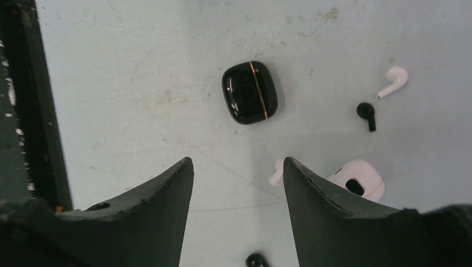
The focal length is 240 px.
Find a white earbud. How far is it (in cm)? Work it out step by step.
Position in the image: (397, 74)
Edge pixels: (389, 94), (400, 67)
Apparent span = √((400 − 389)² + (94 − 67)²) = 29 px
Actual span ≈ 2.6 cm
Distance = focal length × actual span / apparent span = 240 × 2.6 / 29 = 21.5 cm
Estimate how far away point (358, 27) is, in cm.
22.0
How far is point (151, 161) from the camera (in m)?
0.230
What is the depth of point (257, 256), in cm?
23.8
